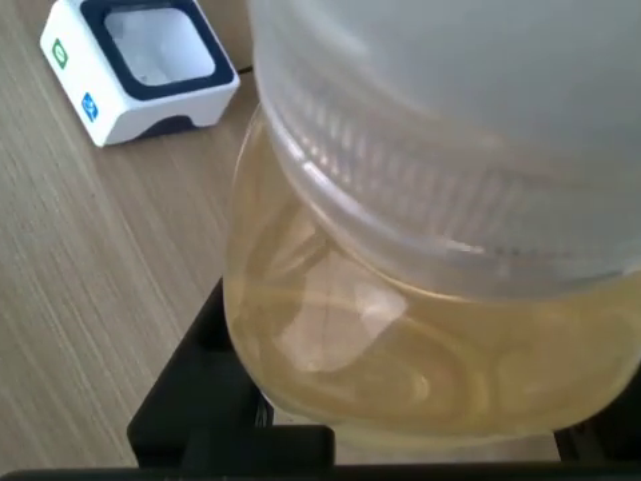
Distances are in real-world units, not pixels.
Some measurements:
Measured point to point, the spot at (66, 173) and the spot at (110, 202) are 1.4 inches apart.
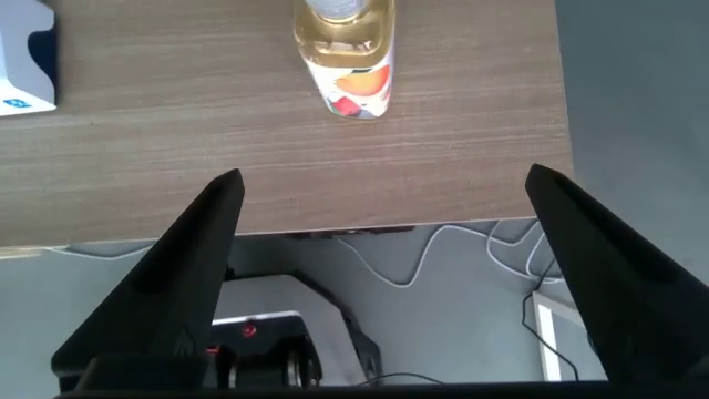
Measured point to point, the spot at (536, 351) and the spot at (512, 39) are 39.0 inches apart.
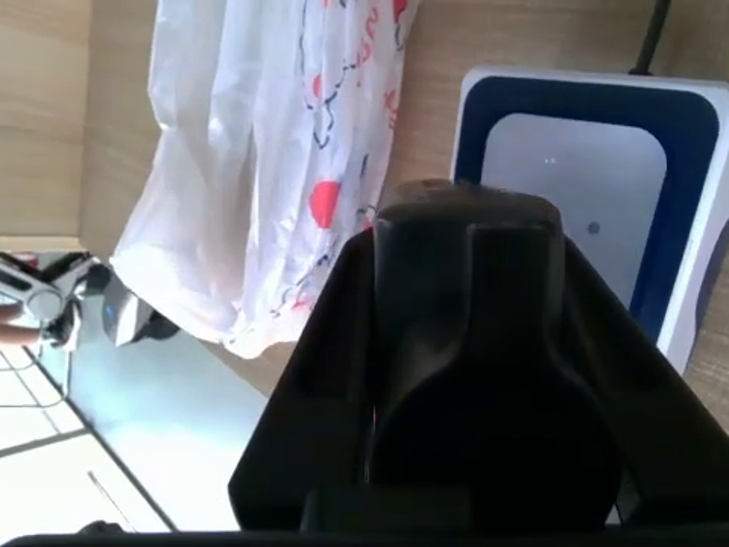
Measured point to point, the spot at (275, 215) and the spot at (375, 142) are 2.6 inches apart.
